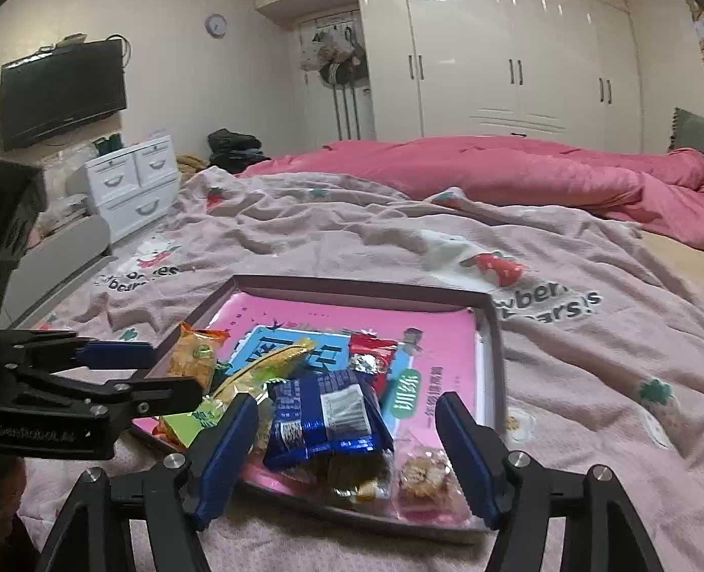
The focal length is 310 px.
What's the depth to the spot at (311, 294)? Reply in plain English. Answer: The spot at (311, 294) is at a depth of 35.3 centimeters.
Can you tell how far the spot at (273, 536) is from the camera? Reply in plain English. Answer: From the lens, the spot at (273, 536) is about 13.8 centimeters away.
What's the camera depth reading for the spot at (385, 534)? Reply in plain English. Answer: The photo places the spot at (385, 534) at a depth of 13.5 centimeters.
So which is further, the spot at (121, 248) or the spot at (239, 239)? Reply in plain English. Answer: Of the two, the spot at (121, 248) and the spot at (239, 239), the farther is the spot at (121, 248).
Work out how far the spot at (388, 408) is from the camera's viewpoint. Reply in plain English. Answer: Measured from the camera, the spot at (388, 408) is 22.0 centimeters away.
